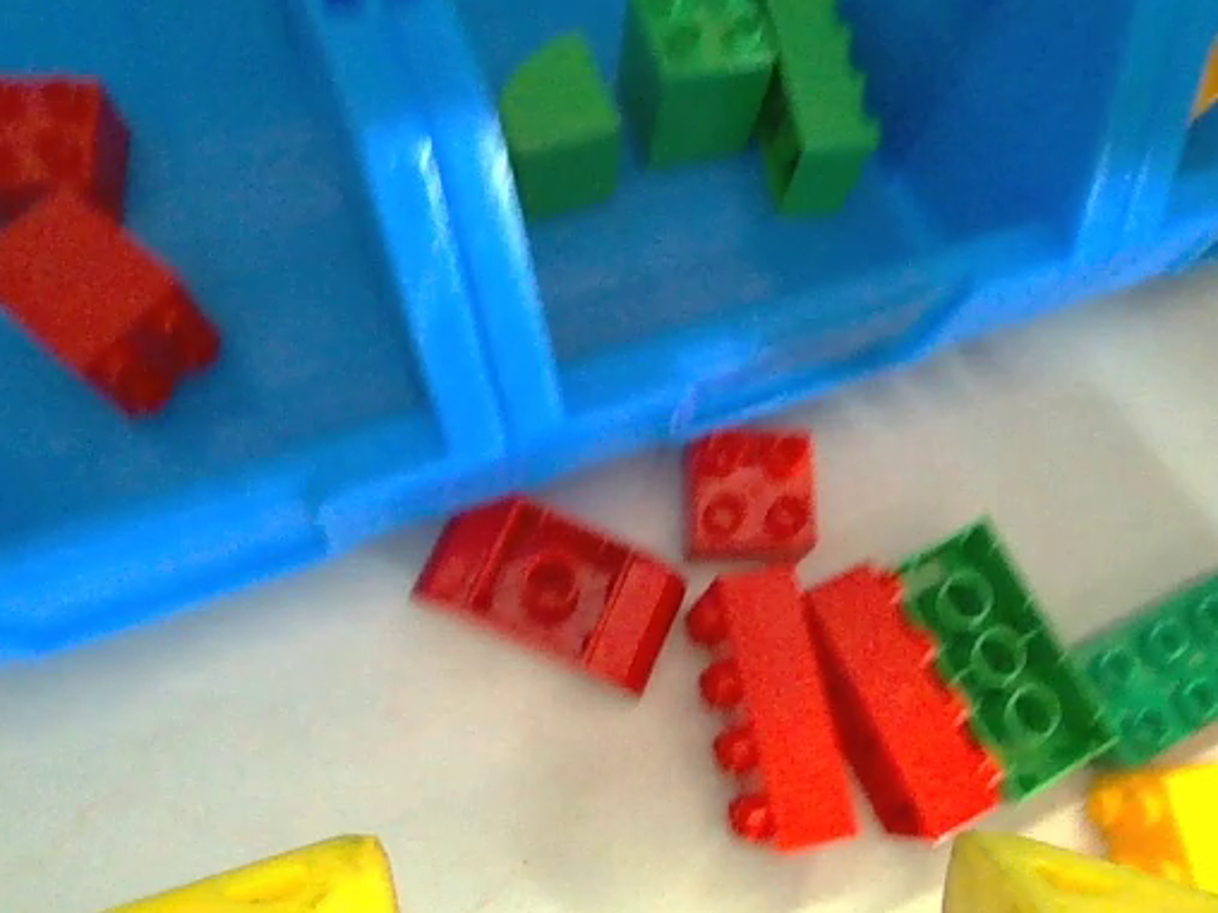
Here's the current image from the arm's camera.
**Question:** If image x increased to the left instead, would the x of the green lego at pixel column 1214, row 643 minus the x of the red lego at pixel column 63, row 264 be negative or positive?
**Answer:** negative

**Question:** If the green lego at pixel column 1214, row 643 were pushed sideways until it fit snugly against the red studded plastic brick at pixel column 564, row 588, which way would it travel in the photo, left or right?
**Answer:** left

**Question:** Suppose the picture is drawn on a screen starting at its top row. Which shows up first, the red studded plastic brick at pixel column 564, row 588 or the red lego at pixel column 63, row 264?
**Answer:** the red lego

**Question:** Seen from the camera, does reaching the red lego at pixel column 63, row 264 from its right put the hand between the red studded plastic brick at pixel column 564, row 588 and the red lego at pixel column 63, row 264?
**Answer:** yes

